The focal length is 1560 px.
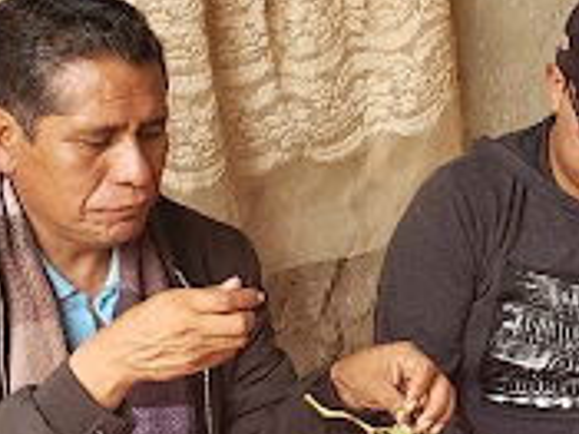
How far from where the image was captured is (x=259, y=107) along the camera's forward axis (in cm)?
312

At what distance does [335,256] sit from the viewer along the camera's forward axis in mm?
3313

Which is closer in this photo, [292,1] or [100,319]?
[100,319]

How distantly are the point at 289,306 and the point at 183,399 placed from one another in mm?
1198

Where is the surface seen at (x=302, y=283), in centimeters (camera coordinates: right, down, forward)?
(3, 14, 344)

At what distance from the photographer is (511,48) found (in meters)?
3.67

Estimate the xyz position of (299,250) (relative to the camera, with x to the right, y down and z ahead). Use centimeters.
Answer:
(2, 7, 326)

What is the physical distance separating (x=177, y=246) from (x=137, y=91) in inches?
13.8

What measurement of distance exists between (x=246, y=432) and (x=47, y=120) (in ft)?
1.86

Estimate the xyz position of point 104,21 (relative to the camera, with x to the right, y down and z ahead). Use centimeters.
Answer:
(-23, -24, 202)

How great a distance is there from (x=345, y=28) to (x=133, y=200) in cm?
130

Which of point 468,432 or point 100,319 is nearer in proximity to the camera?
point 100,319

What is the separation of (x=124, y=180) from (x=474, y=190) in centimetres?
89

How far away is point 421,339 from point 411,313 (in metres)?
0.05

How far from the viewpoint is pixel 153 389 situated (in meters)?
2.21

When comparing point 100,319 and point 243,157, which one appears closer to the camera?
point 100,319

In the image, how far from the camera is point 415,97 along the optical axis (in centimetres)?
330

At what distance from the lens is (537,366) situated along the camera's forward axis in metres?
2.68

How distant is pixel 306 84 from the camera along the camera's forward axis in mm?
3167

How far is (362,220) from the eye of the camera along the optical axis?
3318mm

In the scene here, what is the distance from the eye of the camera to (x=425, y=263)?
2709mm
